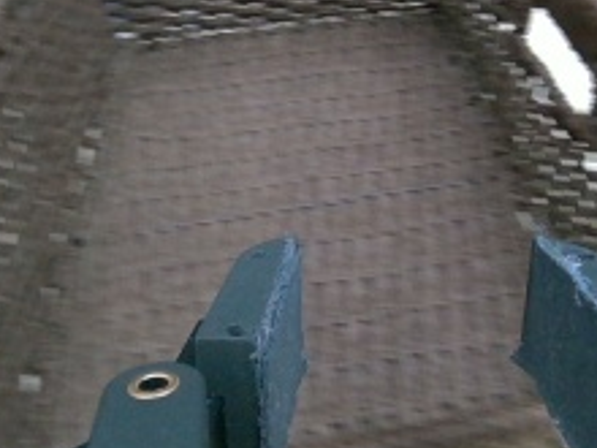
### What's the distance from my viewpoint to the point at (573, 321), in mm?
About 84 mm

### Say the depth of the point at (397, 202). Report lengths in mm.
About 335 mm

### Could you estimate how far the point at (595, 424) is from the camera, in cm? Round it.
About 8 cm

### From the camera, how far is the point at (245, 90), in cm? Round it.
About 42 cm

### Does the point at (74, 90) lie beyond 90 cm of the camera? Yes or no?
No

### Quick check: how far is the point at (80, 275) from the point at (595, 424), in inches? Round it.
About 11 in

